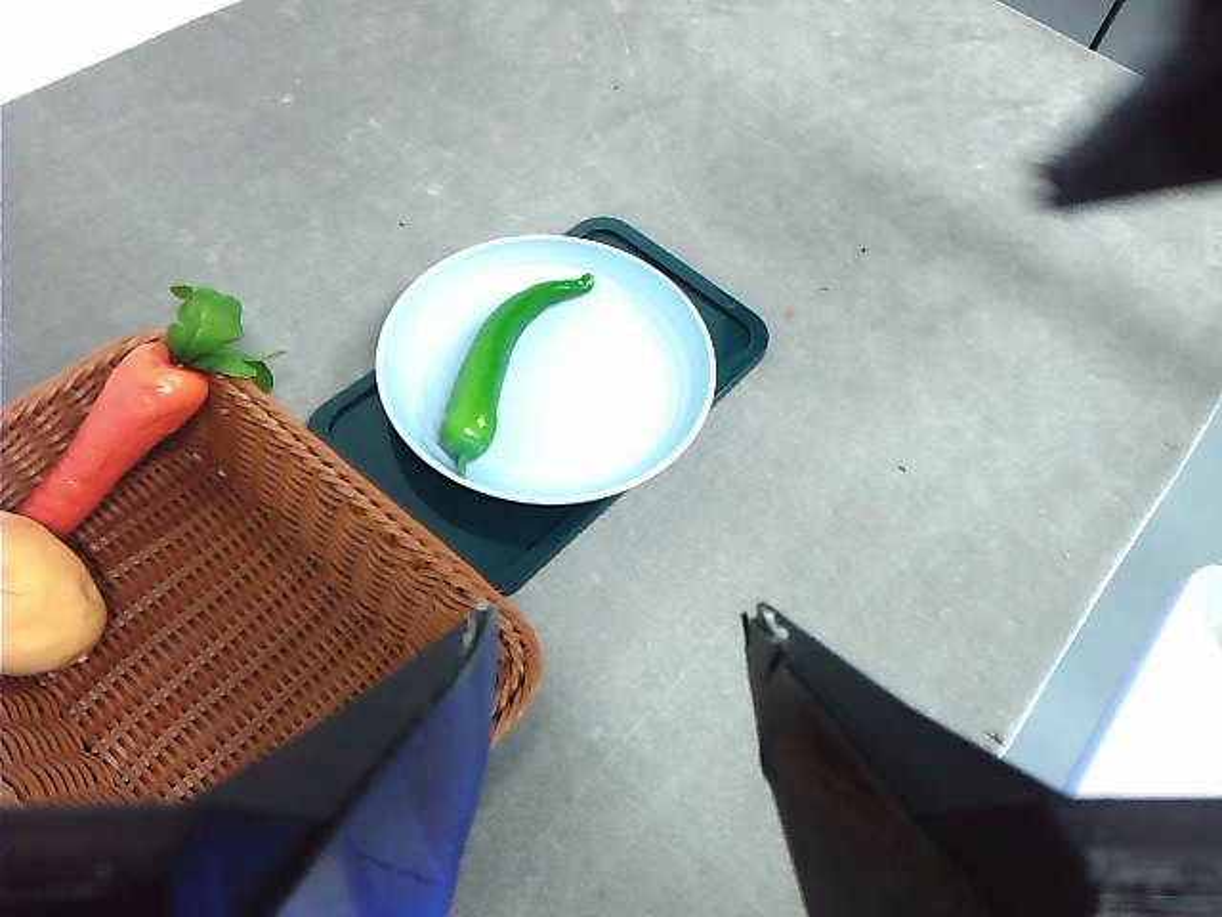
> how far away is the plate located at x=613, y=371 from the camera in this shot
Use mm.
Somewhere near 543 mm.
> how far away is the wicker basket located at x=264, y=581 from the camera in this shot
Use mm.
Somewhere near 440 mm.
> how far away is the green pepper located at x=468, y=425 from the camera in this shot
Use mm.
Somewhere near 482 mm.
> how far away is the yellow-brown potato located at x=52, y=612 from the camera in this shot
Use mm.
Somewhere near 377 mm.
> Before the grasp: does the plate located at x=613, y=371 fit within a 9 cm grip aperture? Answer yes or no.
no
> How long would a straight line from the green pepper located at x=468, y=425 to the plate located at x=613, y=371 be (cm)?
It's about 10.7 cm.
